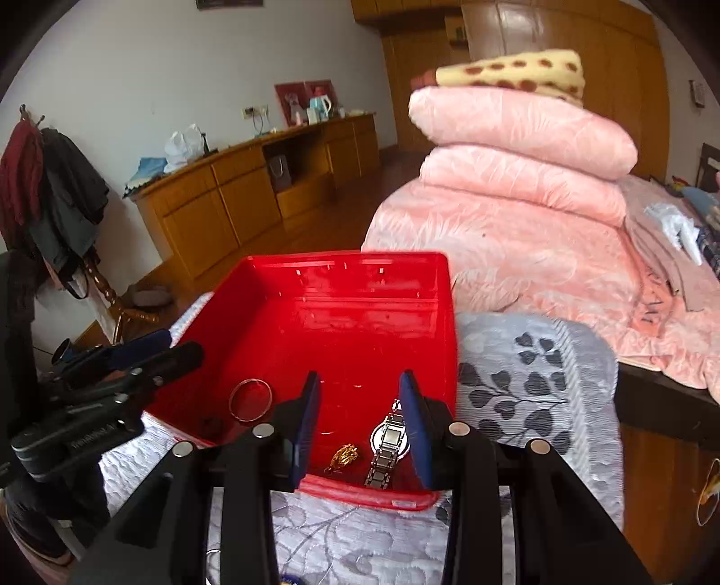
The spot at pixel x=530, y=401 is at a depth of 20 cm.
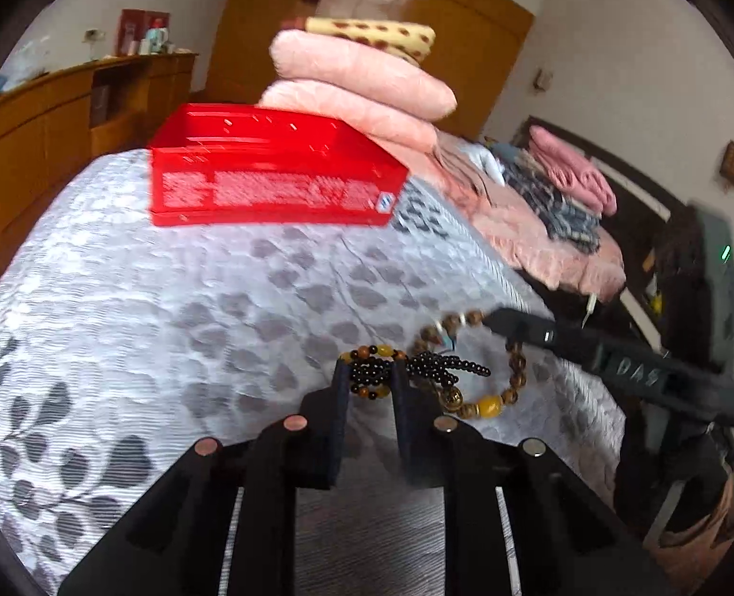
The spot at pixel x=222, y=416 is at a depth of 12 cm.
